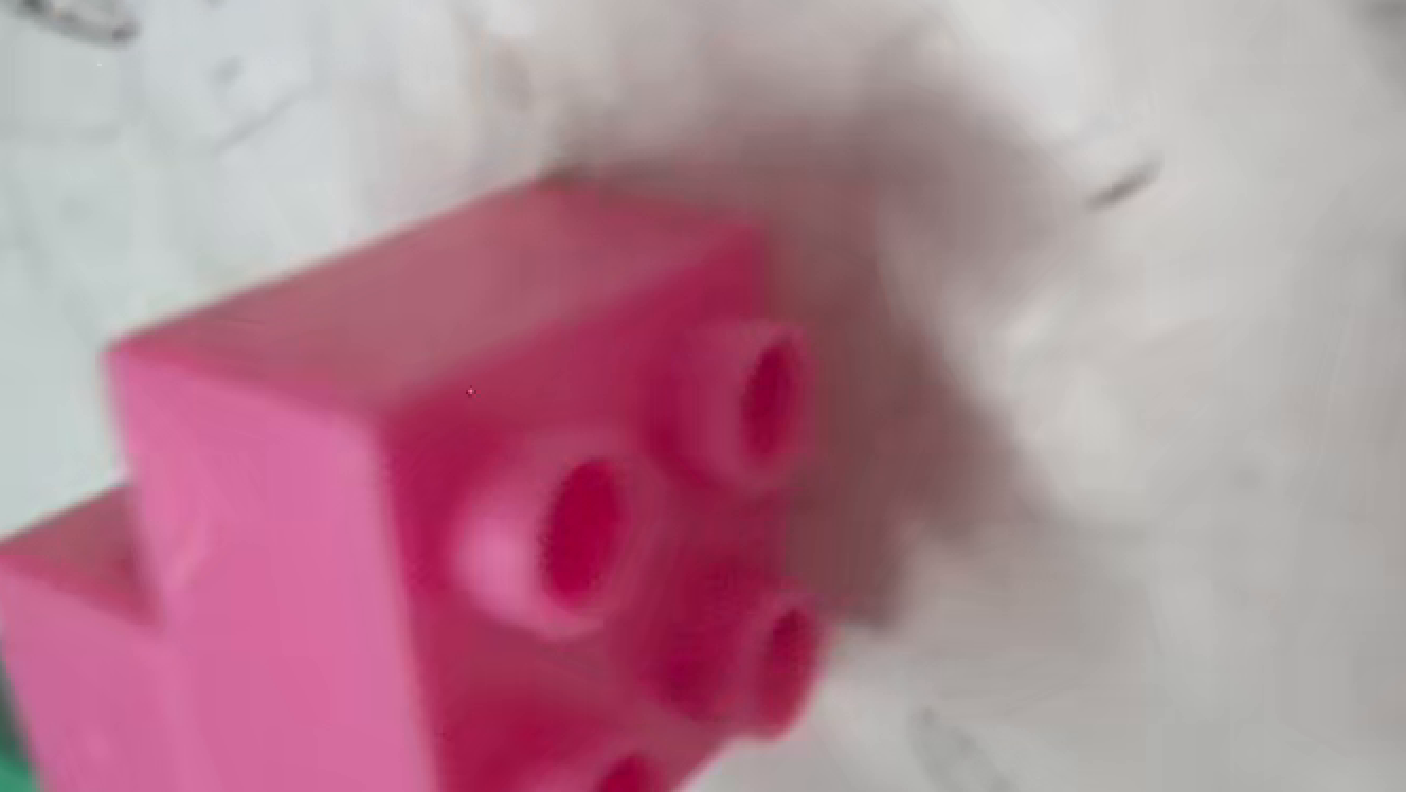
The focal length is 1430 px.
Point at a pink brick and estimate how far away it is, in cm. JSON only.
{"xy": [473, 445], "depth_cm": 6.7}
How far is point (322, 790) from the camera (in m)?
0.075
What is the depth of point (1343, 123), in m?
0.067
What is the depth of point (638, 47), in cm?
8.6
